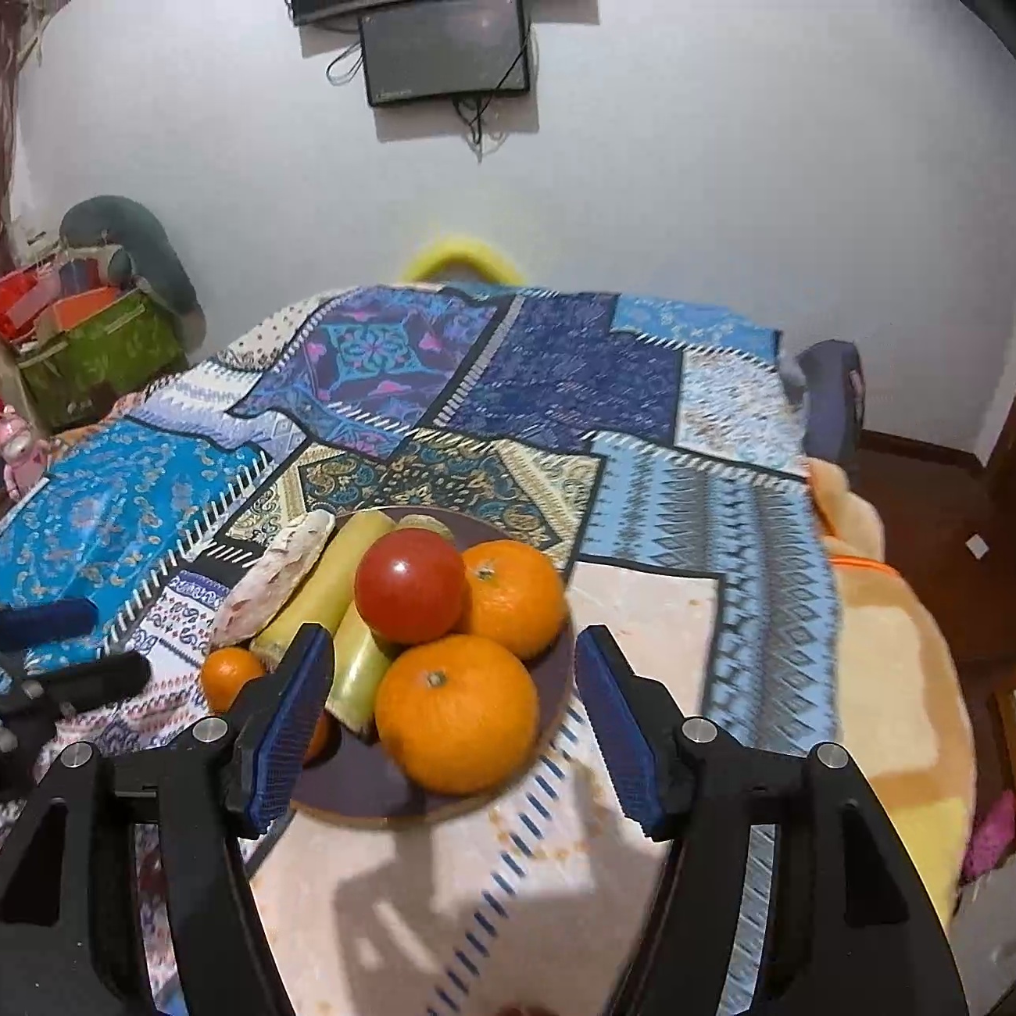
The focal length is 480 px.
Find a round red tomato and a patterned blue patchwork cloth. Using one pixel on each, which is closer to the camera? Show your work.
Round red tomato: at (410, 587), depth ≈ 18.7 cm
Patterned blue patchwork cloth: at (627, 435), depth ≈ 37.6 cm
Compare the depths: 18.7 < 37.6
Closer: round red tomato
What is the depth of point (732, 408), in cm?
37.5
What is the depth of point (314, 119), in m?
0.929
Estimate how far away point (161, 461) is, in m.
0.366
